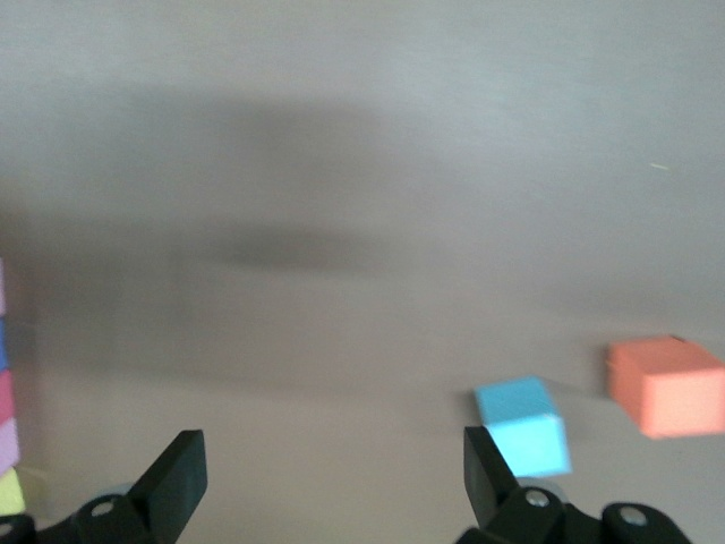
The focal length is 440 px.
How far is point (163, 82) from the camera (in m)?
0.34
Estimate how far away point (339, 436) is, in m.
0.45
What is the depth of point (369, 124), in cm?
34.3
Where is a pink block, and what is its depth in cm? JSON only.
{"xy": [665, 380], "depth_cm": 33.7}
